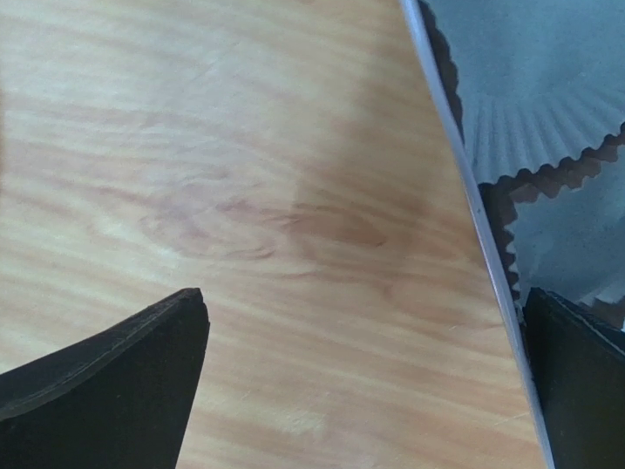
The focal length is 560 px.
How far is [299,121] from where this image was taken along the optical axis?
0.175 meters

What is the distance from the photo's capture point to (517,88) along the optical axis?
0.154m

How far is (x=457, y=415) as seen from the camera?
20.4cm

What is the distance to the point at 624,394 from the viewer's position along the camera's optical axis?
0.084 meters

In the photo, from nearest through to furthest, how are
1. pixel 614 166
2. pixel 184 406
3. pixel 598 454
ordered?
pixel 598 454 → pixel 184 406 → pixel 614 166

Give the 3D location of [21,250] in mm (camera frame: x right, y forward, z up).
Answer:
(-104, 211, -6)

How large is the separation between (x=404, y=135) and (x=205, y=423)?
139 mm

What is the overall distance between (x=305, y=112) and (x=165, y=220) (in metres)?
0.062

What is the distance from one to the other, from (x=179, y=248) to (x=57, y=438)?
120 mm

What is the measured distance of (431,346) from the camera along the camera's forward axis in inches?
7.70

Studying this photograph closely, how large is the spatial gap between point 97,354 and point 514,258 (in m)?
0.118

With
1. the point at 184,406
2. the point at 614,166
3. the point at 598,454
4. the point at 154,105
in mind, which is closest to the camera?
the point at 598,454

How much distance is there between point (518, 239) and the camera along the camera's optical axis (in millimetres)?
164

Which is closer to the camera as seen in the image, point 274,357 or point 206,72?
point 206,72

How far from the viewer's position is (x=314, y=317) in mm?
200

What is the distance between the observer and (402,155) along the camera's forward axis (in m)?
0.173

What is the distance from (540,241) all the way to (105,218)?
0.144 metres

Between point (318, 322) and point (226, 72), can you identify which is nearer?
point (226, 72)

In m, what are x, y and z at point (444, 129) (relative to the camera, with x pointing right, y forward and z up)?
(0.039, 0.163, 0.031)

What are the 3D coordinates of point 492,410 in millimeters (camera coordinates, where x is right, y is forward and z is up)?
(66, 201, -65)

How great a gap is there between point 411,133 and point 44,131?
4.72 inches

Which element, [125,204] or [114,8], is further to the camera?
[125,204]

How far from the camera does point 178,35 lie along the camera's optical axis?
0.564 ft
